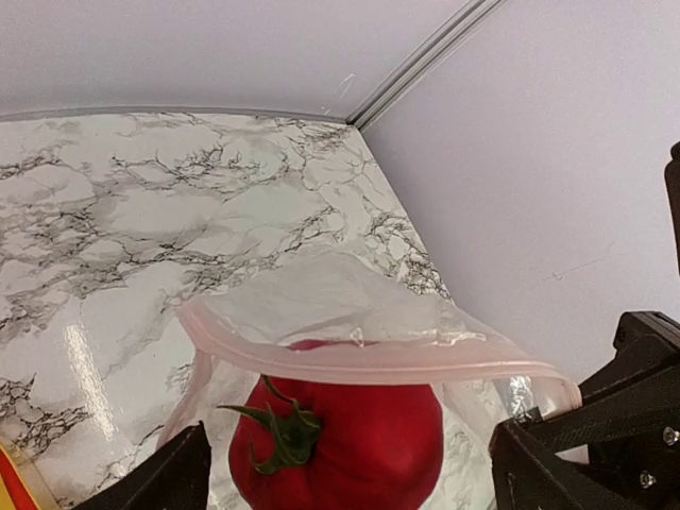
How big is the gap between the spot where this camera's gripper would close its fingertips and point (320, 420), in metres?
0.01

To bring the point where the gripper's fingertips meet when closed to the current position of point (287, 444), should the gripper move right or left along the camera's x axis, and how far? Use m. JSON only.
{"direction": "left", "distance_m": 0.019}

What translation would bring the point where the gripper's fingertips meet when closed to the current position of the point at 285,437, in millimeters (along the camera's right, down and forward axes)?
(-20, 1, 8)

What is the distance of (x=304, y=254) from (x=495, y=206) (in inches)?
13.33

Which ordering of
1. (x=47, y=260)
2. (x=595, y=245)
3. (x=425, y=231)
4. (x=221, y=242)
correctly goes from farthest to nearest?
(x=425, y=231) → (x=595, y=245) → (x=221, y=242) → (x=47, y=260)

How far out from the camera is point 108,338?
25.7 cm

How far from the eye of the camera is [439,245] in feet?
2.13

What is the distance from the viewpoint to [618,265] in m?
0.44

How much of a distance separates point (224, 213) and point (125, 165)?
5.08 inches

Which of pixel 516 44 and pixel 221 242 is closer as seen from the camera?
pixel 221 242

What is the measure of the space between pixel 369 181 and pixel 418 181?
10.5 cm

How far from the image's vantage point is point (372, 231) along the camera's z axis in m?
0.55

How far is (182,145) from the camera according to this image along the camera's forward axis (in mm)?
395

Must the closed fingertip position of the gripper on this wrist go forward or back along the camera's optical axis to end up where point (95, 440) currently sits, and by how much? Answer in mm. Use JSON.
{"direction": "forward", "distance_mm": 118}

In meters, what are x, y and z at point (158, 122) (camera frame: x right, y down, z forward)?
(-0.235, -0.175, 0.385)

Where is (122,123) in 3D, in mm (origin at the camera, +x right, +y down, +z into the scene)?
(-267, -165, 350)

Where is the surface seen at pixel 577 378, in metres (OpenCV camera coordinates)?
(0.397, 0.200, 0.507)

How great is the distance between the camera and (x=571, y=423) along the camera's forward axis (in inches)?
3.61

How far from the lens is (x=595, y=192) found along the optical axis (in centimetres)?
45.1

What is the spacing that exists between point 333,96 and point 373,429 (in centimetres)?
61.1

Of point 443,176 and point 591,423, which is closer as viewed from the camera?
point 591,423

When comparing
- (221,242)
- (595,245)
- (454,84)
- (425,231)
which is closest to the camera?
(221,242)

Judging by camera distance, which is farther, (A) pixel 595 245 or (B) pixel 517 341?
(B) pixel 517 341

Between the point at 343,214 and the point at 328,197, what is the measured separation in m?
0.03

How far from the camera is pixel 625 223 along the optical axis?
1.401 feet

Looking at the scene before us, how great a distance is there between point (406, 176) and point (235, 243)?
397 millimetres

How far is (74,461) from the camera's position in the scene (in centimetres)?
19.3
